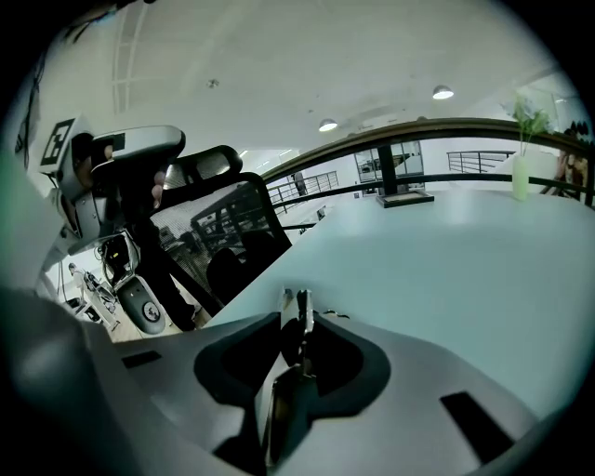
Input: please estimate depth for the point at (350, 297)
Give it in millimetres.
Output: 139 millimetres, roughly.
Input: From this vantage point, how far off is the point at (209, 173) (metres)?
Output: Roughly 0.449 metres from the viewpoint.
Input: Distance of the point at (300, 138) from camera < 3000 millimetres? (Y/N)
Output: N
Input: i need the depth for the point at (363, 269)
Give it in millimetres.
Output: The camera is 171 millimetres from the point at (363, 269).
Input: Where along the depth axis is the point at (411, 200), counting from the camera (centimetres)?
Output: About 31.4 centimetres from the camera.
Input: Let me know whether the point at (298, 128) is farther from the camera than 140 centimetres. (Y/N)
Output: Y
